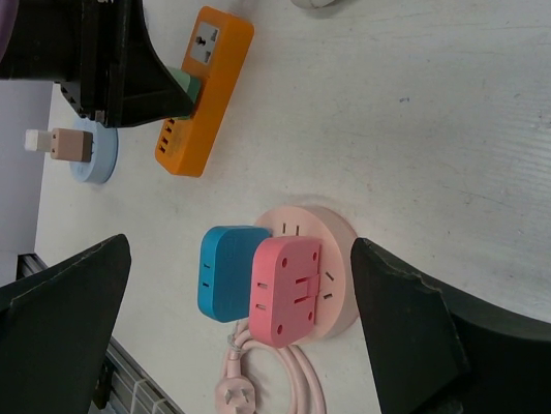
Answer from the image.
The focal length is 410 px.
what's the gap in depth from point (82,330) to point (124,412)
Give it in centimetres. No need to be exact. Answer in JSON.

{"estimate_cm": 41}

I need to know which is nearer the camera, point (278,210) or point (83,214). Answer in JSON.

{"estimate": "point (278,210)"}

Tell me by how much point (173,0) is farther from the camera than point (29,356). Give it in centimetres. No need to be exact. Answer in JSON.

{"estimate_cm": 37}

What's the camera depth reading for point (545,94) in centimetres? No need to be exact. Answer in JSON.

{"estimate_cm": 22}

